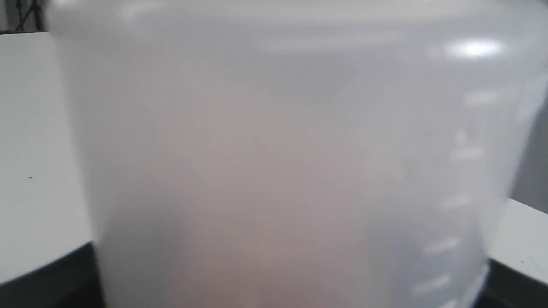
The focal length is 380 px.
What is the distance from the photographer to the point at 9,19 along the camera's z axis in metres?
2.60

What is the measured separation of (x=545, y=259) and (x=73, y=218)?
12.79 inches

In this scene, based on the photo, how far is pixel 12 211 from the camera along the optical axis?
0.788 ft

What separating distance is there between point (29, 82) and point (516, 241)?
49.9 cm

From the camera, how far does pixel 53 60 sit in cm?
51.2

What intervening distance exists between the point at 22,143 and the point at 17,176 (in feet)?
0.17

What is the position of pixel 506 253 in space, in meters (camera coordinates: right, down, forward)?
(0.166, 0.078, 0.275)

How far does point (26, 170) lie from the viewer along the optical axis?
28.2 cm

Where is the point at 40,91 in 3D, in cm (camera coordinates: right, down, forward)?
(-25.2, -5.7, 41.4)

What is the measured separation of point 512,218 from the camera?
322 millimetres

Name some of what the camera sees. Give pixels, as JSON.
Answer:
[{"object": "translucent bottle wall", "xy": [278, 149]}]

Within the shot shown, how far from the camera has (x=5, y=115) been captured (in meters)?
0.35

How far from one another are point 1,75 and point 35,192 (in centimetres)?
25.8

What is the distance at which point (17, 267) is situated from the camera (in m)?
0.20

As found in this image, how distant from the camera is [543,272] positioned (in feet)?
0.86
